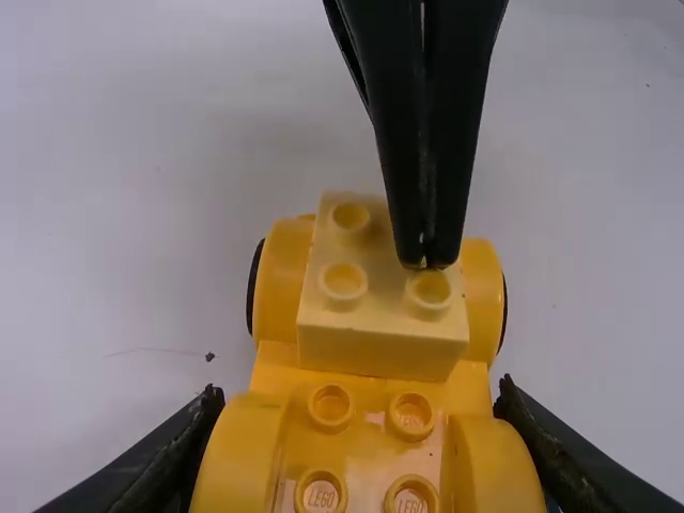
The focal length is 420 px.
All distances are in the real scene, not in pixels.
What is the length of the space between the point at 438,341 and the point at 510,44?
9.04 inches

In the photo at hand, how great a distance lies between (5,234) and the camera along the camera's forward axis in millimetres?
129

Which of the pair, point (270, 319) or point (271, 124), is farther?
point (271, 124)

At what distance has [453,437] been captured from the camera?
0.08 metres

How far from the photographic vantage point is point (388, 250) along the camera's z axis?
0.09 meters

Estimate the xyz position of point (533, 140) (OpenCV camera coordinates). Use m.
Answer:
(0.080, -0.053, 0.182)

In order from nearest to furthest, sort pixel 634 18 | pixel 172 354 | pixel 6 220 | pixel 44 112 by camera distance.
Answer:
pixel 172 354
pixel 6 220
pixel 44 112
pixel 634 18

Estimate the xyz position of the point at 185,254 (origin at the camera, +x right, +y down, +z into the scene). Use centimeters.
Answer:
(-5.1, -0.2, 12.9)

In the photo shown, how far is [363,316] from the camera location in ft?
0.26

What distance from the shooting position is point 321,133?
0.567ft

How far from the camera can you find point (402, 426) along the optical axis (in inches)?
3.19

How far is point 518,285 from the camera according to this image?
13.1 centimetres

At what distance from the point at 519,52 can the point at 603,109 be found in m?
0.06

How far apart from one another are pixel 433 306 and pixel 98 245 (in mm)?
108

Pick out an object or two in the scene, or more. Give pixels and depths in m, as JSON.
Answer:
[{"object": "pale yellow block", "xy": [382, 346], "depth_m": 0.081}]

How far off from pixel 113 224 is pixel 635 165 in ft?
0.67

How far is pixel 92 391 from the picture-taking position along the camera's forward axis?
0.10 meters

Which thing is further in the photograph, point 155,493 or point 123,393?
point 123,393
